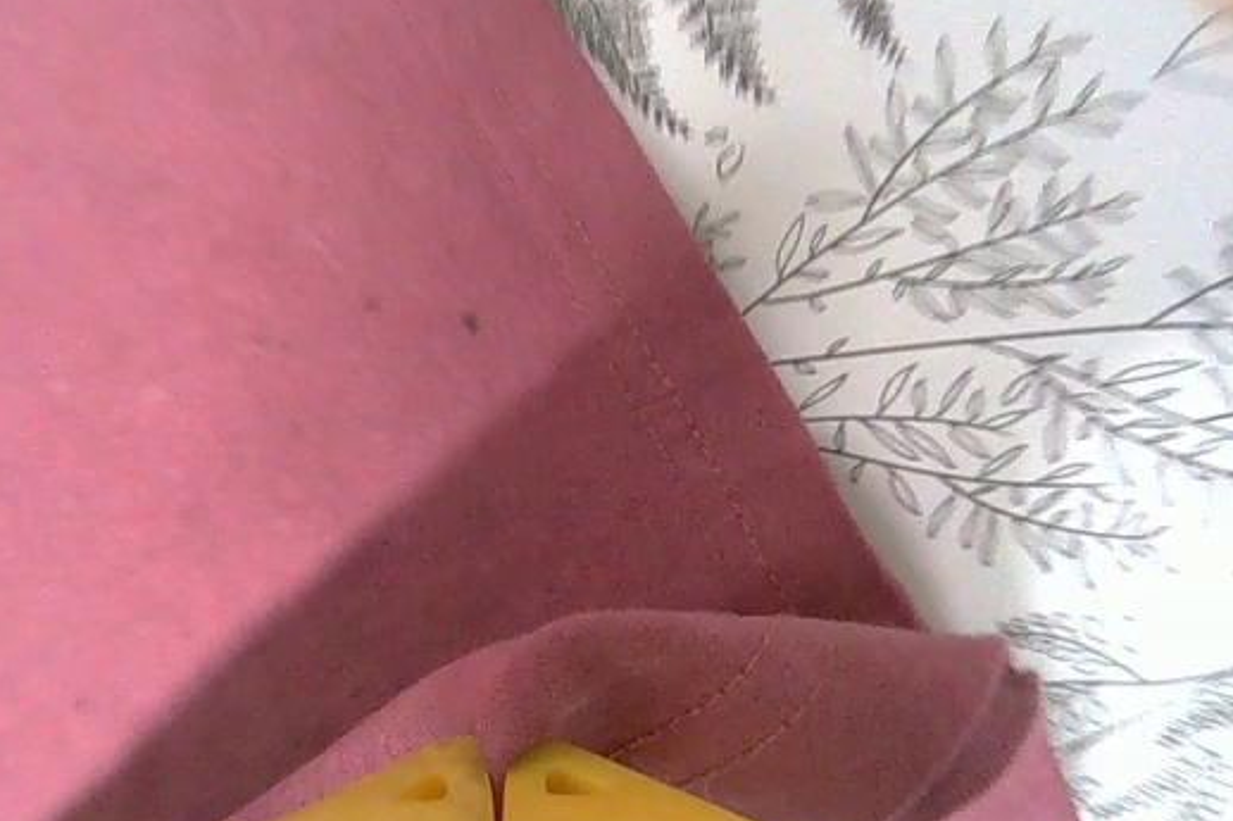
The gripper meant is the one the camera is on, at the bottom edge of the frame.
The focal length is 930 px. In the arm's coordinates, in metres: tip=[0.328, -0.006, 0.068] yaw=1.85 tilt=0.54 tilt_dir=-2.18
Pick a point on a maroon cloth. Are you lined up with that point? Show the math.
Maroon cloth: pixel (224, 336)
Where the gripper would land: (618, 642)
Offset right in the picture ≈ -0.072 m
Offset up in the picture ≈ 0.052 m
Picture right, in the arm's axes = (cos(yaw), sin(yaw)) = (cos(1.85), sin(1.85)) = (-0.276, 0.961)
Picture up, in the arm's axes = (-sin(yaw), cos(yaw)) = (-0.961, -0.276)
Move = offset right * picture right + offset up * picture up = -0.072 * (-0.276, 0.961) + 0.052 * (-0.961, -0.276) = (-0.030, -0.084) m
Target = tip + move = (0.328, -0.006) + (-0.030, -0.084) = (0.298, -0.090) m
Distance to move = sqrt((-0.030)^2 + (-0.084)^2) = 0.089 m
Lined up (within 0.02 m)? 0.089 >= 0.02, so no
